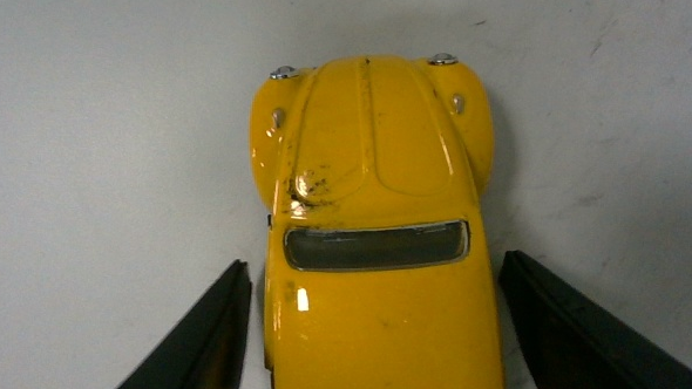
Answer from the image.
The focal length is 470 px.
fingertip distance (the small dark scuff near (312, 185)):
0.026 metres
